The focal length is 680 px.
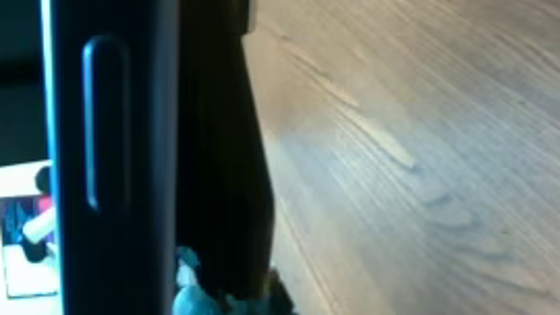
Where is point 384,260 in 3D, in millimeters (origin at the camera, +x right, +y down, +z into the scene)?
(75, 76, 531)

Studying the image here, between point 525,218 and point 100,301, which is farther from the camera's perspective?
point 525,218

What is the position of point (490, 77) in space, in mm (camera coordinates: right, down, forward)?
(113, -44, 401)

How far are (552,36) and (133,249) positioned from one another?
1.108ft

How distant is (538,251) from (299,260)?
1.153 feet

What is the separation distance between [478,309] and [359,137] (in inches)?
6.92

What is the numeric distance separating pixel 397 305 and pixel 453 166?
0.425 feet

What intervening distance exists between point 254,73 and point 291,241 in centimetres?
21.2

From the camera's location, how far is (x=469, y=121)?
42.2 centimetres

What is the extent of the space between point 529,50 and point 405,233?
0.17 metres

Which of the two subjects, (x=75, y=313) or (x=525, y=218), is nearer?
(x=75, y=313)

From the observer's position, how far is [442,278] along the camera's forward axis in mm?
460

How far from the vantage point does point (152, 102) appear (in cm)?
5.1

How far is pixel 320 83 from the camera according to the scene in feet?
2.04

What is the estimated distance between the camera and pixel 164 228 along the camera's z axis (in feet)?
0.18

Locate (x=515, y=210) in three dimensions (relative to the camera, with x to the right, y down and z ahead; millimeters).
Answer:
(122, 28, 391)

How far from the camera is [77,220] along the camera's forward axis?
2.11 inches

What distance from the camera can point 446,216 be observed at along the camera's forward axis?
0.45 meters

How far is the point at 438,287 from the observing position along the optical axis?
46.6cm

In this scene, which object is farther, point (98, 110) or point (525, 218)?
point (525, 218)

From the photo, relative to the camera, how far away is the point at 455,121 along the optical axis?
43.5 centimetres
